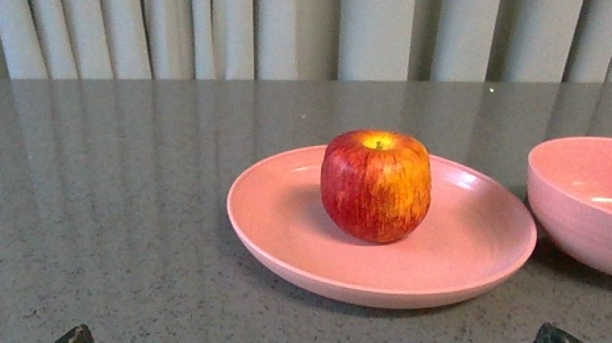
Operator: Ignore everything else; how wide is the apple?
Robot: 67 mm
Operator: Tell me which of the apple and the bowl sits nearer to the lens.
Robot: The apple
